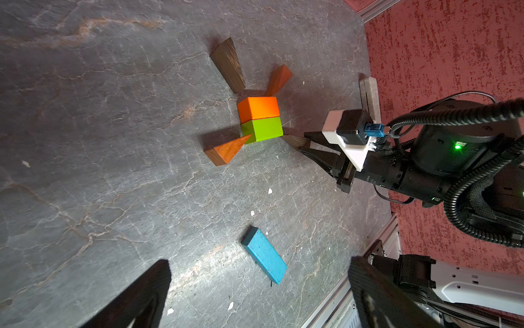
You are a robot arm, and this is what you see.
the green block at (264, 129) est. width = 2.9 cm.
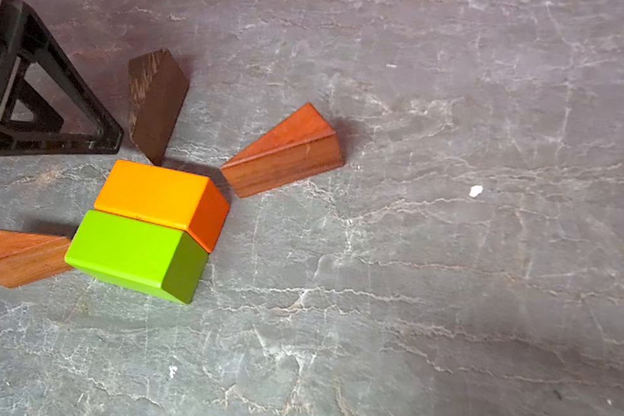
the lime-green block at (141, 256) est. width = 3.2 cm.
